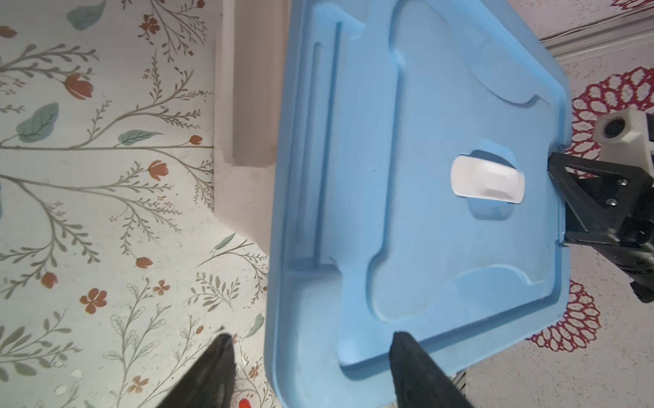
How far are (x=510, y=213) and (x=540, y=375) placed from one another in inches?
26.25

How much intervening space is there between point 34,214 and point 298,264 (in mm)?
205

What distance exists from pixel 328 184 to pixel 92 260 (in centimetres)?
20.7

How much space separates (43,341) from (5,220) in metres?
0.085

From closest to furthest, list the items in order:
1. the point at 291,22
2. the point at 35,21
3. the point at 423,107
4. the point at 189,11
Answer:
the point at 291,22
the point at 423,107
the point at 35,21
the point at 189,11

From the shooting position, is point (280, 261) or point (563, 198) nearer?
point (280, 261)

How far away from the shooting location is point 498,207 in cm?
20.1

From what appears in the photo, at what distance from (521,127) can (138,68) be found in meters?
0.318

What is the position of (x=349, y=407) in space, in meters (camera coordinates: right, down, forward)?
(0.010, 0.084, 0.120)

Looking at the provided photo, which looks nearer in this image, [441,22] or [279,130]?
[279,130]

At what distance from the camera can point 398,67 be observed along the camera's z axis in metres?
0.130

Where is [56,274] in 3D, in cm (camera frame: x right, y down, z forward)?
(-19.6, 4.8, 18.5)

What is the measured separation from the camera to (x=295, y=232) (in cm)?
10.2

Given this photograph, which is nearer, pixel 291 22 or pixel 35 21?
pixel 291 22

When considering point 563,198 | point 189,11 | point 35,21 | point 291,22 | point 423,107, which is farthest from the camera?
point 563,198

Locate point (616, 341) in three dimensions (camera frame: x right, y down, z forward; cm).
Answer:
(57.2, 25.4, 55.7)

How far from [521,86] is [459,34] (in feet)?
0.333

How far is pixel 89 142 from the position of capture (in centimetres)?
19.2

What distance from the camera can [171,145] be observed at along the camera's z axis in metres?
0.230

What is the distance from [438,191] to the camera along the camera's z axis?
0.155 m

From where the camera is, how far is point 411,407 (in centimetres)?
8.1

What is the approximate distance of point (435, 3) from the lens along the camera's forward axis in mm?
143

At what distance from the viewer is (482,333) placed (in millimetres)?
184
